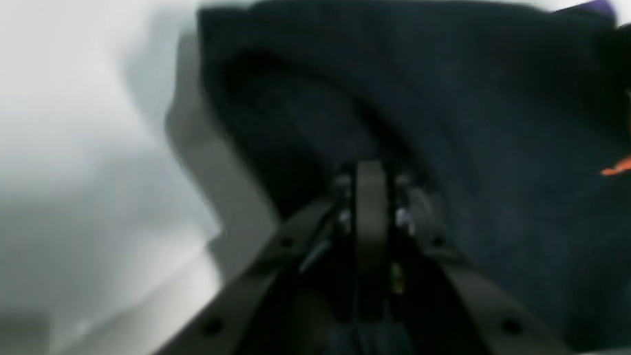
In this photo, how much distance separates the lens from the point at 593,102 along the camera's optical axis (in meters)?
0.204

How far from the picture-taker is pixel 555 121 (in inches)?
7.82

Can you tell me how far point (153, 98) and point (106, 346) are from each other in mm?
90

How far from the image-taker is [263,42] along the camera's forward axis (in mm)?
145

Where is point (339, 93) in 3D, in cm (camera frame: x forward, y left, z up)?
(15.2, -1.0, 3.4)

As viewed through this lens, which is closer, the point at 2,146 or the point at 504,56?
the point at 2,146

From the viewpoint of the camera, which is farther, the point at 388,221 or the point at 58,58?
the point at 58,58

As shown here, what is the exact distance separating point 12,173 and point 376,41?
5.78 inches

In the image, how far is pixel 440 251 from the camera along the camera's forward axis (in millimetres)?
79

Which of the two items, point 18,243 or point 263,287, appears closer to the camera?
point 263,287

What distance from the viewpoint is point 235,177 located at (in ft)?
0.511

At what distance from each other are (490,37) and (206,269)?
0.583ft

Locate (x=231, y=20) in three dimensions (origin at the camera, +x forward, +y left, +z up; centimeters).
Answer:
(14.9, 3.1, 5.9)

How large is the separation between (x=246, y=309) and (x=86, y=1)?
136 millimetres

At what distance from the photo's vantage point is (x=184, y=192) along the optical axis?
0.151m

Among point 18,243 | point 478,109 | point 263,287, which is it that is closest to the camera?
point 263,287

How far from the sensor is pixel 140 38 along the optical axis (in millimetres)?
151

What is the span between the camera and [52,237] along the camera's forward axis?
0.451 feet

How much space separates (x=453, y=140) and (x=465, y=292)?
12.7 cm

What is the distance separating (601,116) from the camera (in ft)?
0.677

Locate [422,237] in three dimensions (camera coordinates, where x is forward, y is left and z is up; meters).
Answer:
(0.084, -0.025, -0.014)

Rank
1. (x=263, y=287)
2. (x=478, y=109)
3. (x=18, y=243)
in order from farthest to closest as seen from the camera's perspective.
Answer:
(x=478, y=109) > (x=18, y=243) > (x=263, y=287)

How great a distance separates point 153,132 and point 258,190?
4.4 centimetres
